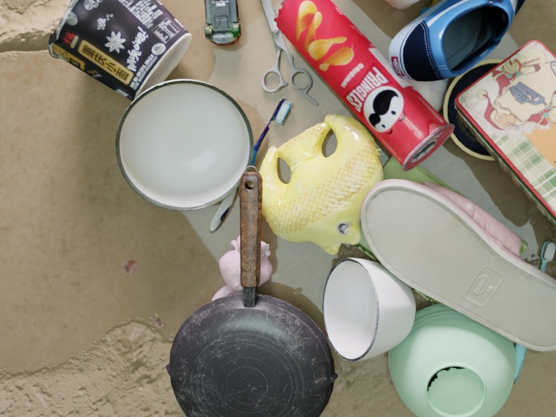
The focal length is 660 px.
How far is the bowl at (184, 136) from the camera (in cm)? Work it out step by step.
Edge pixels: (116, 142), (253, 143)
True size ≈ 16.1 cm
Size in pixels = √((253 - 116)² + (143 - 142)²) = 137 px
Distance = focal length × true size / size in pixels = 660 × 16.1 / 137 = 77.6 cm
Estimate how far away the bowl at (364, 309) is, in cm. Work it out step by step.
Edge pixels: (360, 258), (360, 360)
True size ≈ 11.8 cm
Size in pixels = 360 - 258 = 102 px
Distance = focal length × true size / size in pixels = 660 × 11.8 / 102 = 76.4 cm
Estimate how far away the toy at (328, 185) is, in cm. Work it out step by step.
Edge pixels: (334, 113), (333, 255)
True size ≈ 16.4 cm
Size in pixels = √((334 - 333)² + (255 - 113)²) = 142 px
Distance = focal length × true size / size in pixels = 660 × 16.4 / 142 = 76.2 cm
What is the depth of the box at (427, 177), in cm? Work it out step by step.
Edge pixels: (393, 158), (522, 253)
True size ≈ 18.9 cm
Size in pixels = √((522 - 393)² + (253 - 158)²) = 160 px
Distance = focal length × true size / size in pixels = 660 × 18.9 / 160 = 78.0 cm
